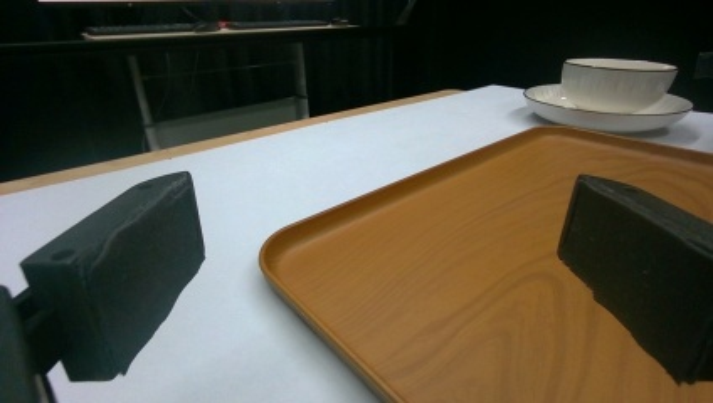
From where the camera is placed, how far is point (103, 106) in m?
1.433

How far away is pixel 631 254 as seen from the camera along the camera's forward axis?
0.205ft

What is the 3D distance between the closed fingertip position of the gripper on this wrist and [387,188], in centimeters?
16.7

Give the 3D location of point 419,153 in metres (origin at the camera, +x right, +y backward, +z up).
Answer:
(0.065, -0.380, 0.050)

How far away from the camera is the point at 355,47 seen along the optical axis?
1865 mm

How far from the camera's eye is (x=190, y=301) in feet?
0.613

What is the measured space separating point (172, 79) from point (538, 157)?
5.557 ft

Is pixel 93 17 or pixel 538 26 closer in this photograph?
pixel 538 26

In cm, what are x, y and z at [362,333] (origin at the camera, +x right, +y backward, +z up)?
(0.3, -16.4, -5.9)

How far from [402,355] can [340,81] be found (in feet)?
6.219

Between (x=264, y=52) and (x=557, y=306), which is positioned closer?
(x=557, y=306)

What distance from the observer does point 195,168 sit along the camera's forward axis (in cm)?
34.9

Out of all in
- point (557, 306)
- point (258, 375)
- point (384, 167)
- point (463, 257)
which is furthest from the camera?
point (384, 167)

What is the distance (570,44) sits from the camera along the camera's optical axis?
1004 mm

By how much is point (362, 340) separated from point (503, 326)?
0.065 metres

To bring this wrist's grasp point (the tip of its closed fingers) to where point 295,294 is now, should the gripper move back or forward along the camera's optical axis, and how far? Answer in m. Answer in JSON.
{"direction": "forward", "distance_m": 0.064}

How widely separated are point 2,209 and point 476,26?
1399 millimetres

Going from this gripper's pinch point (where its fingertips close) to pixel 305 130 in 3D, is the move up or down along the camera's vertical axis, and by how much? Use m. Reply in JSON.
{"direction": "up", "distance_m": 0.086}

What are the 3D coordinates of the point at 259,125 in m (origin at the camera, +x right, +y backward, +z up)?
(-0.484, -1.820, 0.384)

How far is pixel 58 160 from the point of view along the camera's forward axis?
1.422 m

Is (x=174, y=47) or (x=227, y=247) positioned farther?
(x=174, y=47)

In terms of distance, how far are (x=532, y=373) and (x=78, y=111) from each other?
1750 mm

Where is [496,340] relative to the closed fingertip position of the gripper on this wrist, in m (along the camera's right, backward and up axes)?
(0.057, -0.052, -0.066)

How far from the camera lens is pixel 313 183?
317mm

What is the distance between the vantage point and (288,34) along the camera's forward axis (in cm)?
120.3

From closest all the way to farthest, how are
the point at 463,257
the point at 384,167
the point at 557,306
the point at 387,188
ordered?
the point at 557,306 < the point at 463,257 < the point at 387,188 < the point at 384,167

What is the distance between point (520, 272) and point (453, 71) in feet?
4.653
